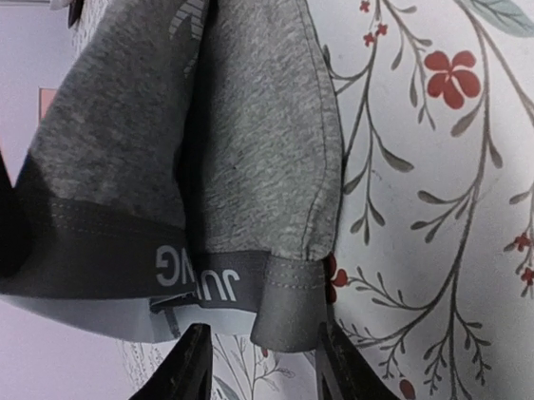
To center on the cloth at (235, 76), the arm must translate left.
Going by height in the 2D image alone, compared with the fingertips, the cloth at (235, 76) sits higher.
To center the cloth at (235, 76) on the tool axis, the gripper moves 0.5 inches left and 2.7 inches up.
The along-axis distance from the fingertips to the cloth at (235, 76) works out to 2.8 inches.
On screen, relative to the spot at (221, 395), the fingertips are higher.
